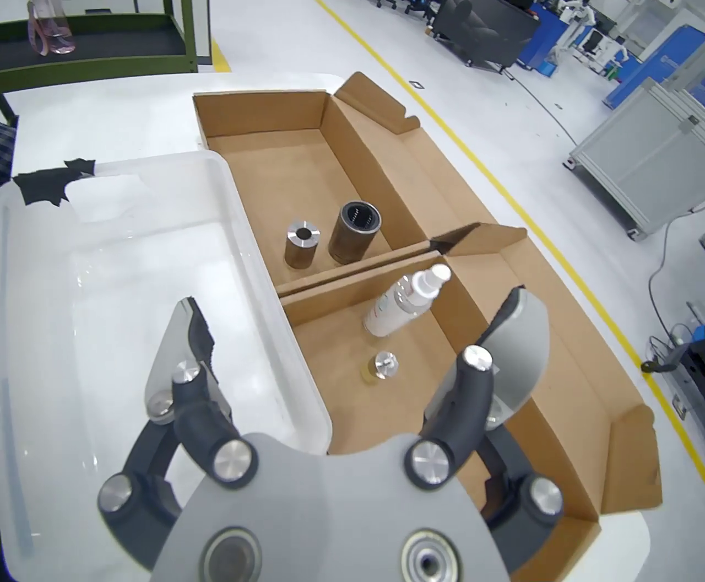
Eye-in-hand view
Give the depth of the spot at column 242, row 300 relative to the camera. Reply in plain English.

I'd say 30.9 centimetres.

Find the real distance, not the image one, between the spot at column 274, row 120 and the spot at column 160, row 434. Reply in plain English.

~47.4 centimetres

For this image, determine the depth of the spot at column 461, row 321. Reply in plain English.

I'd say 32.7 centimetres.

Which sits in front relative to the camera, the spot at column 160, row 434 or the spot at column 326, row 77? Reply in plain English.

The spot at column 160, row 434.

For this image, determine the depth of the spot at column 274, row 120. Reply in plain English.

About 42.8 centimetres.

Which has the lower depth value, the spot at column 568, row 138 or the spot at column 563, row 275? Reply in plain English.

The spot at column 563, row 275.

